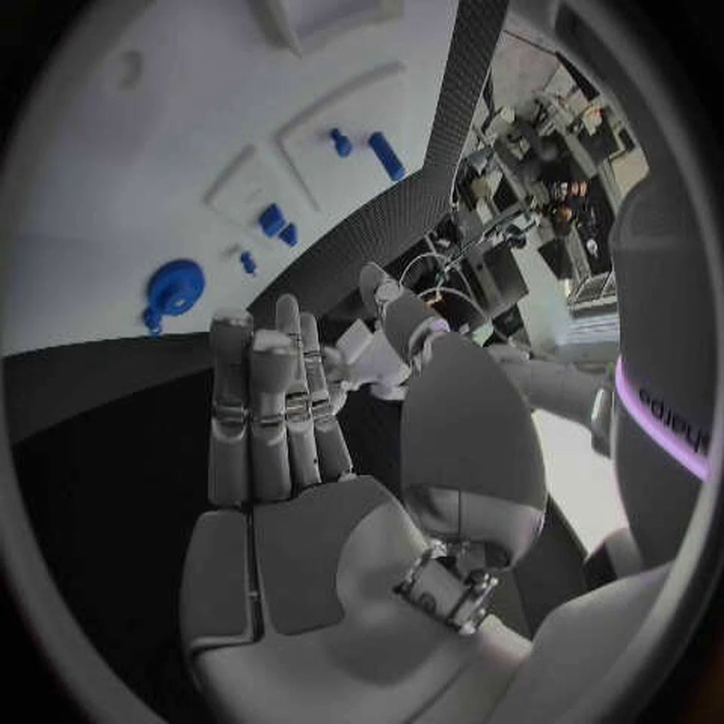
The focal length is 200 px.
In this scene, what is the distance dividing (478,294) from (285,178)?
3.753 feet

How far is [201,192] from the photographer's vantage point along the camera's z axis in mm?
103

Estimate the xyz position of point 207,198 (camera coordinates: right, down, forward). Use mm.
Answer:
(-115, -100, 110)

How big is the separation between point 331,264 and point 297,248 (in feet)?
0.44

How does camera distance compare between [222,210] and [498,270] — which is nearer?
[222,210]

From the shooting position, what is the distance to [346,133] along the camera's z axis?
13.3cm

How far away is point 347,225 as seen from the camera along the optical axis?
0.956 feet

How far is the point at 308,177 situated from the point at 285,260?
0.13 meters

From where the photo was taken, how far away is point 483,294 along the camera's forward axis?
0.97 metres

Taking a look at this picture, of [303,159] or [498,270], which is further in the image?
[498,270]

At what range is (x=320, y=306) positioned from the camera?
58.9 centimetres

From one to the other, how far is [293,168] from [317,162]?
0.02 m

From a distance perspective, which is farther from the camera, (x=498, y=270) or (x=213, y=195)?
(x=498, y=270)

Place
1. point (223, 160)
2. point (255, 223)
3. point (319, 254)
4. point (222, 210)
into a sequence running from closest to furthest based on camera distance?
point (223, 160) → point (222, 210) → point (255, 223) → point (319, 254)

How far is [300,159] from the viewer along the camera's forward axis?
13.4cm

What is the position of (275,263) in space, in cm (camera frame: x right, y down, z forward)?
(-11.4, -10.9, 25.7)

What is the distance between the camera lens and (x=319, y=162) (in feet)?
0.48

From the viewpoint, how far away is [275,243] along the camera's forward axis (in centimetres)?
21.9

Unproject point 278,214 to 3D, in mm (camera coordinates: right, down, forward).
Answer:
(-71, -106, 157)

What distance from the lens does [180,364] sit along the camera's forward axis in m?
0.28

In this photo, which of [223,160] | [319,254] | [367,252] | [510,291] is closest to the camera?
[223,160]

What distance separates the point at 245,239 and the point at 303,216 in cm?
7.0

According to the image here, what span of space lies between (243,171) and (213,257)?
0.09 meters
